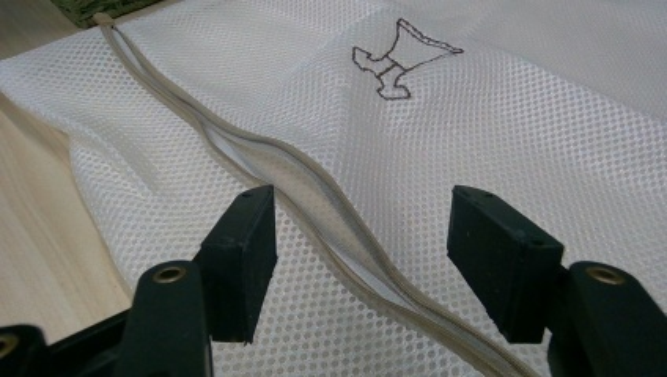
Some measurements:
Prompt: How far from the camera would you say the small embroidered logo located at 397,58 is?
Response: 218 mm.

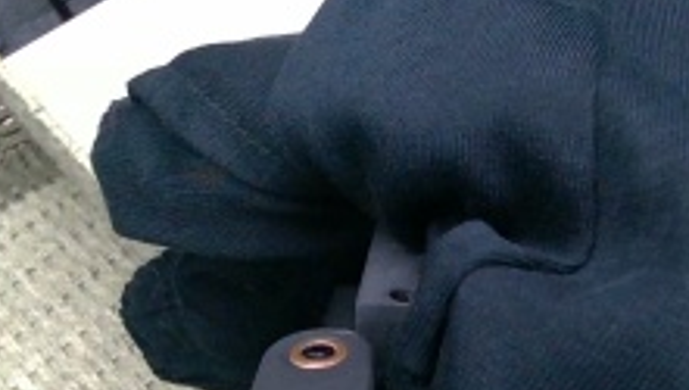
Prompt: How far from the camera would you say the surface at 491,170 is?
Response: 79 mm.

